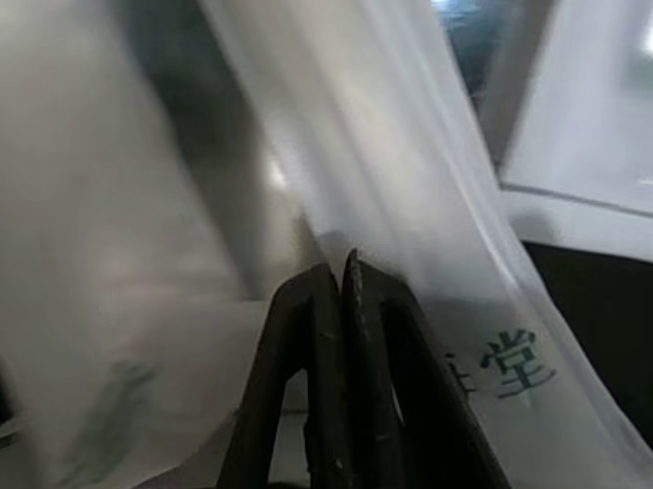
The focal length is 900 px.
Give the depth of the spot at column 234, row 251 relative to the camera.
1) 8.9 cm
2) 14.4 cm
2) 14.4 cm
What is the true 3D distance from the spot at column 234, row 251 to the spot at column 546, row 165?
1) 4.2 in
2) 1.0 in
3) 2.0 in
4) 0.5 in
3) 2.0 in
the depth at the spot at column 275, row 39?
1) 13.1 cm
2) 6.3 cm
1) 13.1 cm
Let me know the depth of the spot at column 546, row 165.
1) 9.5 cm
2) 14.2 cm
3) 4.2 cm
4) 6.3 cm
2) 14.2 cm
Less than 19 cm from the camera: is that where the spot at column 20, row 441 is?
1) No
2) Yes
2) Yes
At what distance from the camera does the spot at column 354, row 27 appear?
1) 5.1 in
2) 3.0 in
1) 5.1 in
